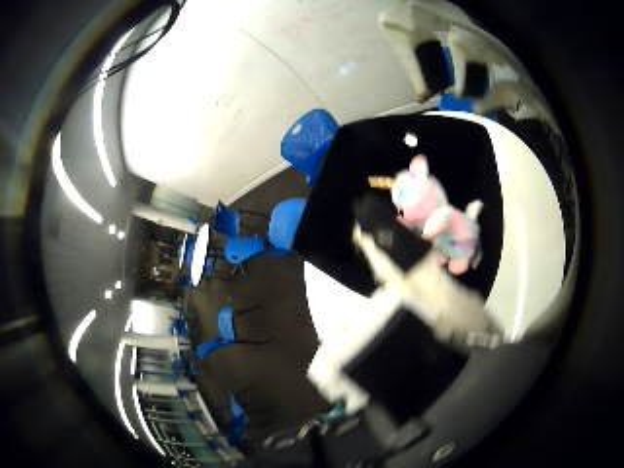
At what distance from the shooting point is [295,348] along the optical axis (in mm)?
1360

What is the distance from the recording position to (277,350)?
147.1 centimetres

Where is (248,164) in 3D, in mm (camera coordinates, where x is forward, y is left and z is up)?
(2474, 1140, 1228)

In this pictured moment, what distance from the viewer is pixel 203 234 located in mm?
1923

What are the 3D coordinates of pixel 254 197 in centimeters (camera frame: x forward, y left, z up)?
(307.8, 121.9, 71.7)

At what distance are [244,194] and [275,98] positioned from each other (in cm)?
255.6

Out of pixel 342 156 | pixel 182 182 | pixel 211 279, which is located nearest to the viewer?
pixel 342 156

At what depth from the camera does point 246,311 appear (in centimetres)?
163.2

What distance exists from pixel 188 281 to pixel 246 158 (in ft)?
11.355

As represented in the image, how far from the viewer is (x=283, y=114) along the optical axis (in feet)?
5.103

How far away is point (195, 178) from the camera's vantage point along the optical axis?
8.769 ft

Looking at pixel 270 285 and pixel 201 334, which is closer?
pixel 270 285

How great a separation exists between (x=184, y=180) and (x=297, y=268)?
3.396 m

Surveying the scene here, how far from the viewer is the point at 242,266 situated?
92.12 inches

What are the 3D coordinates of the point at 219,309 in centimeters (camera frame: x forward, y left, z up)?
(263.3, 197.3, -172.9)

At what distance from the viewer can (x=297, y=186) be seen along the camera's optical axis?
2229 millimetres

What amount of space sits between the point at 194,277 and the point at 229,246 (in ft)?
4.835

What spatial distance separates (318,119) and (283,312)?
1.944m

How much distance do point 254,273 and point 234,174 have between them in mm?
2032

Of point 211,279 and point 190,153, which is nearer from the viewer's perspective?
point 190,153

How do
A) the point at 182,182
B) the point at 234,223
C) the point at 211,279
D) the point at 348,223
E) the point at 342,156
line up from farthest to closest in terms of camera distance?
1. the point at 211,279
2. the point at 182,182
3. the point at 234,223
4. the point at 348,223
5. the point at 342,156

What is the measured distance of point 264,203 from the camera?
271.0 cm
